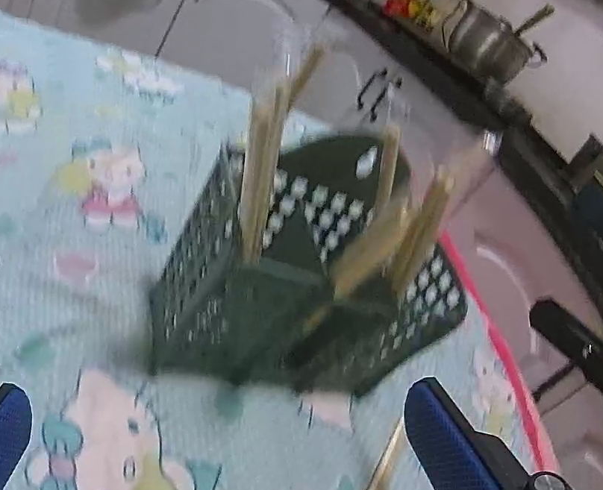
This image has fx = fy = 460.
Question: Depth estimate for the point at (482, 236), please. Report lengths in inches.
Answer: 29.9 in

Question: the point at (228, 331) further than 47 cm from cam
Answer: no

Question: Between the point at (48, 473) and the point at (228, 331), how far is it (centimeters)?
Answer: 12.4 cm

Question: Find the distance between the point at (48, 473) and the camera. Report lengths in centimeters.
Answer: 17.7 cm

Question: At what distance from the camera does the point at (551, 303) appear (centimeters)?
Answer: 21.0 cm

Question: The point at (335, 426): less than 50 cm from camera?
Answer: yes

